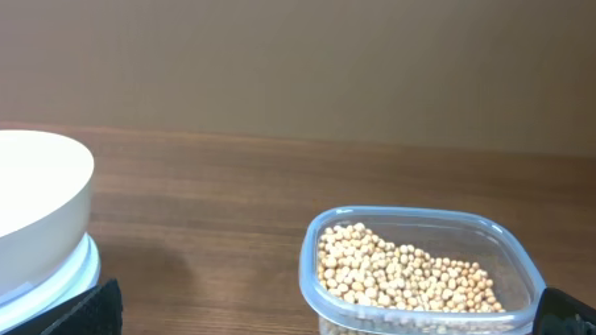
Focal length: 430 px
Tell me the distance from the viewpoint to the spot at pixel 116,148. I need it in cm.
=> 58.2cm.
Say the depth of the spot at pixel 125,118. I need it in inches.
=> The spot at pixel 125,118 sits about 25.1in away.
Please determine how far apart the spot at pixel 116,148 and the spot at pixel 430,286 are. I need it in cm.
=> Just about 44.8cm.
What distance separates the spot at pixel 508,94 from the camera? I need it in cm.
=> 58.9cm.
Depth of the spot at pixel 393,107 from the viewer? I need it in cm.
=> It's roughly 60.8cm from the lens.
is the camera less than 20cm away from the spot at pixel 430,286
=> No
